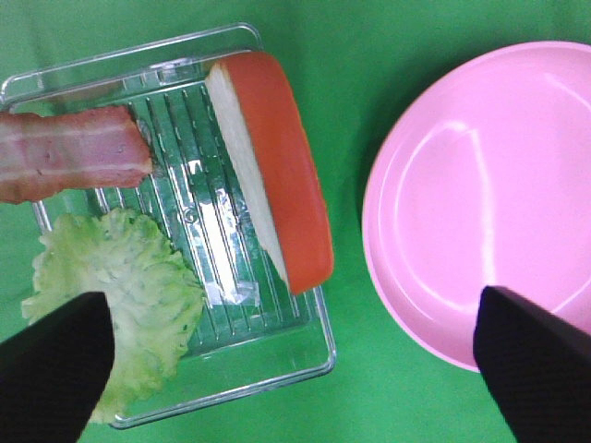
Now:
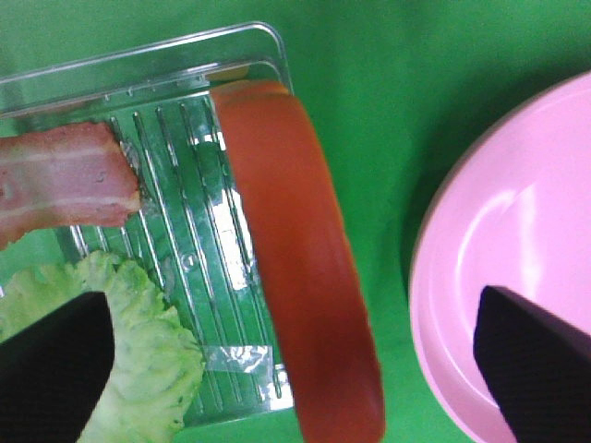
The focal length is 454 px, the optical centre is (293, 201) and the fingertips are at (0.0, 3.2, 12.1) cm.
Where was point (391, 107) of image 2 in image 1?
[344, 90]
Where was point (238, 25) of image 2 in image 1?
[227, 26]
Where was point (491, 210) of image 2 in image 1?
[422, 148]
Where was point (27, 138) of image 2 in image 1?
[64, 118]
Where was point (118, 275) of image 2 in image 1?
[134, 227]
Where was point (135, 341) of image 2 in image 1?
[148, 280]
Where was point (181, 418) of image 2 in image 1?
[185, 343]
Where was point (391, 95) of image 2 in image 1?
[343, 81]
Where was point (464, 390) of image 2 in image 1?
[406, 303]
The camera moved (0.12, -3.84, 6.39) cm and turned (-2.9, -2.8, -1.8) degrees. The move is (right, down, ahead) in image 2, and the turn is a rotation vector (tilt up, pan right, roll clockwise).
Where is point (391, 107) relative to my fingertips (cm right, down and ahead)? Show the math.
Same point in image 1: (344, 90)
Lens distortion: small
Corrected for the turn = (344, 90) rotated by (2.9, 2.8, 1.8) degrees = (371, 67)
Disparity in y = 67 - 107 = -40 px
Pixels from centre = 67 - 201 = -134 px
Depth = (focal length * move down - pixels from centre * move ahead) / disparity = (454 * (-3.84) - (-134) * 6.39) / (-40) = (-1743.36 - (-856.26)) / (-40) = -887.1 / (-40) = 22.2 cm
Right of the camera = (x - centre x) * depth / focal length = (391 - 293) * 22.2 / 454 = 4.8 cm
Down from the camera = (y - centre y) * depth / focal length = (107 - 201) * 22.2 / 454 = -4.6 cm
From the fingertips = (right, down, depth) - fingertips = (4.8, -4.6, 22.2) - (0.0, 3.2, 12.1) = (4.8, -7.8, 10.1) cm
Would closing now pinch that exact spot? no
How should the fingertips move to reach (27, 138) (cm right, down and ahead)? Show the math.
Same point in image 1: (64, 118)
Lens distortion: small
Corrected for the turn = (64, 118) rotated by (2.9, 2.8, 1.8) degrees = (92, 89)
Disparity in x = 92 - 27 = 65 px
Pixels from centre = 92 - 293 = -201 px
Depth = (focal length * move right - pixels from centre * move ahead) / disparity = (454 * 0.12 - (-201) * 6.39) / 65 = (54.48 - (-1284.39)) / 65 = 1338.87 / 65 = 20.6 cm
Right of the camera = (x - centre x) * depth / focal length = (27 - 293) * 20.6 / 454 = -12.1 cm
Down from the camera = (y - centre y) * depth / focal length = (138 - 201) * 20.6 / 454 = -2.9 cm
From the fingertips = (right, down, depth) - fingertips = (-12.1, -2.9, 20.6) - (0.0, 3.2, 12.1) = (-12.1, -6.1, 8.5) cm
Would closing now pinch that exact spot? no
